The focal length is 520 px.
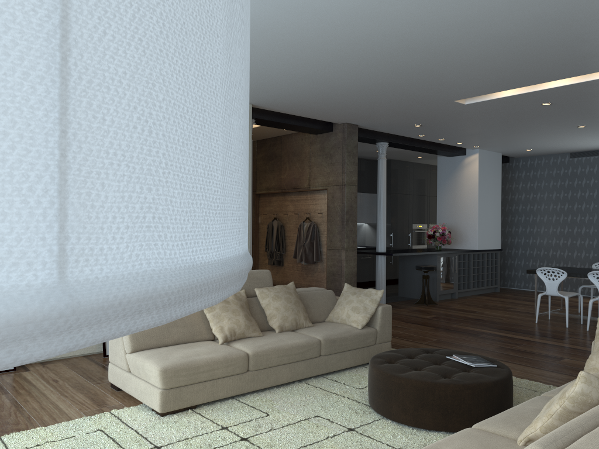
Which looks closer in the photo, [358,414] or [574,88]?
[358,414]

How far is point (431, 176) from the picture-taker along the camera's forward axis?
13.3 m

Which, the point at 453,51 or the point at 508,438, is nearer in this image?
the point at 508,438

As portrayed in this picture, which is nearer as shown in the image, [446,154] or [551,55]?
[551,55]

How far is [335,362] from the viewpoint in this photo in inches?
189

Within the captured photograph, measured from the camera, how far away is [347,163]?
26.4 ft

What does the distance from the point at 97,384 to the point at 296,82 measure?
368 cm

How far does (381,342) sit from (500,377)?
173 cm

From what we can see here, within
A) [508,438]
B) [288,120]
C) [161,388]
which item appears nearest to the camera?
[508,438]

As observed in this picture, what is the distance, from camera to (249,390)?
4.17 meters

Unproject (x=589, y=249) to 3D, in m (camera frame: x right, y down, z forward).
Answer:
(5.95, 0.52, 10.65)

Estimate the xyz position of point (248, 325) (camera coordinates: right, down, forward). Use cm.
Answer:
(-45, 89, 456)

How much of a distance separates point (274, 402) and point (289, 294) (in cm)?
127

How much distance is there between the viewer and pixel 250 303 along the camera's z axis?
4929 mm

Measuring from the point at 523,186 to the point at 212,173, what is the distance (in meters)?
12.6

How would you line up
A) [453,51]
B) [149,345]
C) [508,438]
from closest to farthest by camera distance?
[508,438], [149,345], [453,51]

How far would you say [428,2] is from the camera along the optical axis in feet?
12.1

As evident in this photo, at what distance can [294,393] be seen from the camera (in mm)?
4229

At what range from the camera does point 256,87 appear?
6031 millimetres

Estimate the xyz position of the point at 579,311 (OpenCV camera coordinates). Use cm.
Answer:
(463, 144, 858)

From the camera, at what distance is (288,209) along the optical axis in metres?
9.23

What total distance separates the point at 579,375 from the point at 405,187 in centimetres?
1067

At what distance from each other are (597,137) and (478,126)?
2.52 meters
